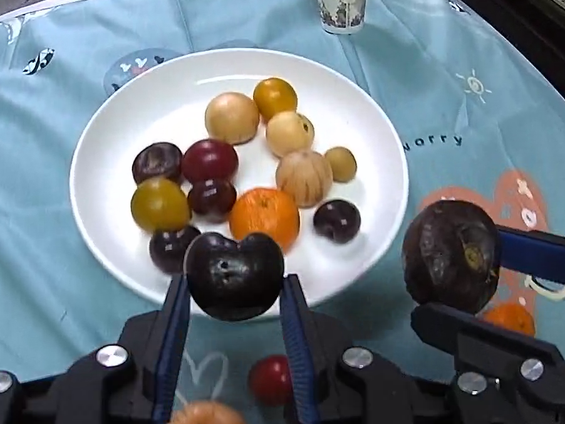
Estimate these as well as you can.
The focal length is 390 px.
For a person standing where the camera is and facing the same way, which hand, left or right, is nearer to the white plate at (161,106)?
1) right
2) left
2
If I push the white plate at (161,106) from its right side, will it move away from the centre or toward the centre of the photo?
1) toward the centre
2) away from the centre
2
